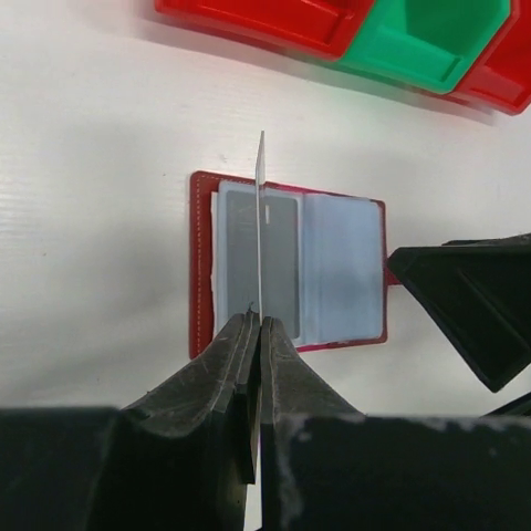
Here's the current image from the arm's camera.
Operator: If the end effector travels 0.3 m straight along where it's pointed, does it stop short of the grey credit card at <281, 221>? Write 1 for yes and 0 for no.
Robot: 0
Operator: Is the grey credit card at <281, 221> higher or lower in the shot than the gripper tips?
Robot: higher
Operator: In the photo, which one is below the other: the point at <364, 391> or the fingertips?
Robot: the point at <364, 391>
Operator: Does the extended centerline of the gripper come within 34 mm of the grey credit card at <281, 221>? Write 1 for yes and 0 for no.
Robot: 0
